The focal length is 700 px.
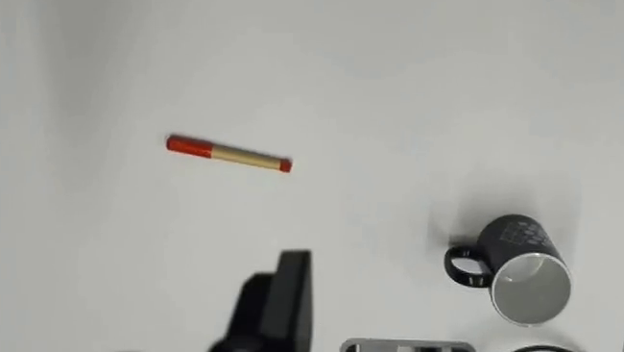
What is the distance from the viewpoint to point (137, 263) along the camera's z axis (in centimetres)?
81.9

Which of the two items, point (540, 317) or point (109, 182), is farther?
point (109, 182)

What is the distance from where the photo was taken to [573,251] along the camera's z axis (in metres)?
0.77

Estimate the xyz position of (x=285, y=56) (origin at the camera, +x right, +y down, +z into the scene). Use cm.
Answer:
(-2.6, -12.2, 72.9)

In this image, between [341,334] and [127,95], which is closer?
[127,95]

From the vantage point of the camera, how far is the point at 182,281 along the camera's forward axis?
82.1 cm

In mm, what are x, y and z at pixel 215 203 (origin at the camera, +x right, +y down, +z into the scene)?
(-105, 31, 787)

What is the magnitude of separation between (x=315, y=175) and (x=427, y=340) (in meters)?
0.24

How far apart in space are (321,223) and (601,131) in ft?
1.04

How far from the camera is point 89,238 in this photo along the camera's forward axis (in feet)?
2.67

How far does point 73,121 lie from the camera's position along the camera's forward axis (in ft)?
2.54

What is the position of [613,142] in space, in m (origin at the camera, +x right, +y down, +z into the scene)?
(0.319, -0.035, 0.723)

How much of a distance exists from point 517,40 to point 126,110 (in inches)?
16.27

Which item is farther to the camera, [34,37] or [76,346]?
[76,346]

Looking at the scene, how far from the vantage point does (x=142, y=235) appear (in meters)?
0.81

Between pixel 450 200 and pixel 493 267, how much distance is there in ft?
0.33

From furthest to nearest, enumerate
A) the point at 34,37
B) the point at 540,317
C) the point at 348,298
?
the point at 348,298 → the point at 34,37 → the point at 540,317

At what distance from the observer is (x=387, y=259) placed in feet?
2.60

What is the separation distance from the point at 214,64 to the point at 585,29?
0.38m

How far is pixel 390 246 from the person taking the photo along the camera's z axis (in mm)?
786

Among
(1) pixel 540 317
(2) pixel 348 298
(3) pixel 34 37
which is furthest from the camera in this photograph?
(2) pixel 348 298

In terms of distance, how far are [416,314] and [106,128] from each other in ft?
1.32

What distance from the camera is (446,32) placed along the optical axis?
70.8cm
